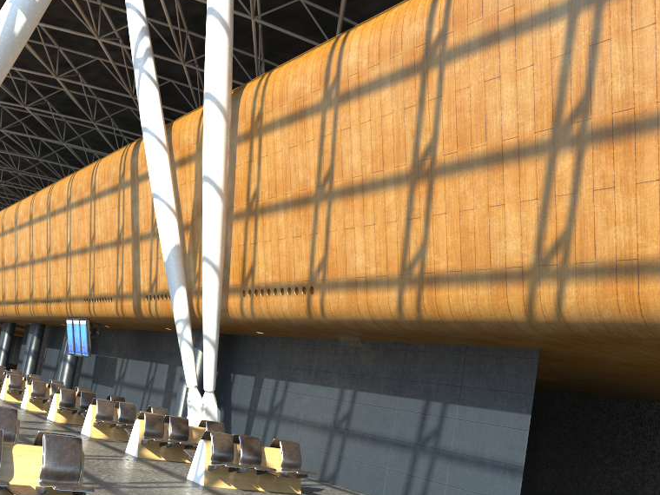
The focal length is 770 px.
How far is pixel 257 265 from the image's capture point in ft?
52.8

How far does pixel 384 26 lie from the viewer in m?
12.7

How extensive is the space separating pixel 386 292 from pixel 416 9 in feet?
14.4

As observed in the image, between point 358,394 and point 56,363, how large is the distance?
73.3 feet

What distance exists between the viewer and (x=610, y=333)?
936cm

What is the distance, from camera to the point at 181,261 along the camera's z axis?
18.6m

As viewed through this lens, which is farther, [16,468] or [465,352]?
[465,352]

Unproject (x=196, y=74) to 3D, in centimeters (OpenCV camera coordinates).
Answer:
(-721, -931, 4262)

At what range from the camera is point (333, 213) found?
1379cm

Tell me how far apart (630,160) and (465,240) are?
2795 mm

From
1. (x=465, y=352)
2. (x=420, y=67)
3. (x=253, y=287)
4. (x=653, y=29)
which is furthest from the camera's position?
(x=253, y=287)

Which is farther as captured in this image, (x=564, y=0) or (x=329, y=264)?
(x=329, y=264)

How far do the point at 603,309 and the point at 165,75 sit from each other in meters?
37.8

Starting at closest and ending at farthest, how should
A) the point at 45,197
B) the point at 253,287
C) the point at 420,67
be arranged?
the point at 420,67, the point at 253,287, the point at 45,197

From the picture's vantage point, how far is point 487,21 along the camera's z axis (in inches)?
424

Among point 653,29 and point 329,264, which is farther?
point 329,264

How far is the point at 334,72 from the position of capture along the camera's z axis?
45.2 ft

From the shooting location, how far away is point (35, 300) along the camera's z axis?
31.5 m

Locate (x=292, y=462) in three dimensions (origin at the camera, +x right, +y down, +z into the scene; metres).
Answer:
(-0.66, 3.74, 13.05)

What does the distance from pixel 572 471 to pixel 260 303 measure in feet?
41.8

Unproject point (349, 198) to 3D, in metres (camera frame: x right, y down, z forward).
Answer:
(0.34, -0.84, 13.40)

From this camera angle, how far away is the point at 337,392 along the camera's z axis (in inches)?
636

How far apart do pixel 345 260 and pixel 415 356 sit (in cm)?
244
